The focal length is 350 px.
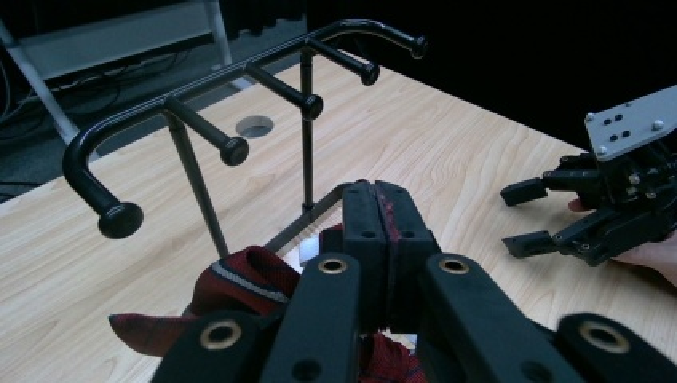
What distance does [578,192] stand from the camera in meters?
0.325

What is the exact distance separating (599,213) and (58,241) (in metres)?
0.478

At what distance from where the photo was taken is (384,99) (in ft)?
1.646

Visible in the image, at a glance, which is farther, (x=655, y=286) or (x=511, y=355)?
(x=655, y=286)

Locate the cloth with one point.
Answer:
(240, 281)

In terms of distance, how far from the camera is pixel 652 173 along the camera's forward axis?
0.242m

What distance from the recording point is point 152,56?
6.109 ft

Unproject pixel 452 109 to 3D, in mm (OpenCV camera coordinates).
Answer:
(161, -117, 490)

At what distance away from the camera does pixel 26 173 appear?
129.3 cm

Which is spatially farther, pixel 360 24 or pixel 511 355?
pixel 360 24

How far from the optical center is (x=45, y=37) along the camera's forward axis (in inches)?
47.98

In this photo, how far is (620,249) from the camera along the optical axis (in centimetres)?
26.6

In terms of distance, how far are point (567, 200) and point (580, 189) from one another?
0.065 metres

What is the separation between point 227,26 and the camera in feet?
6.595

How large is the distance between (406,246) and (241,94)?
48.1 centimetres

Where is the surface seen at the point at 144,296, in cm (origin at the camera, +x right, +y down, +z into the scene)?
(-16.4, 8.8, 29.1)

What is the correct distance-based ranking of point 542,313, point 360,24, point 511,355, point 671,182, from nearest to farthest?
point 511,355 < point 360,24 < point 671,182 < point 542,313

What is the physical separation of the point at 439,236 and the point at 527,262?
0.082 m
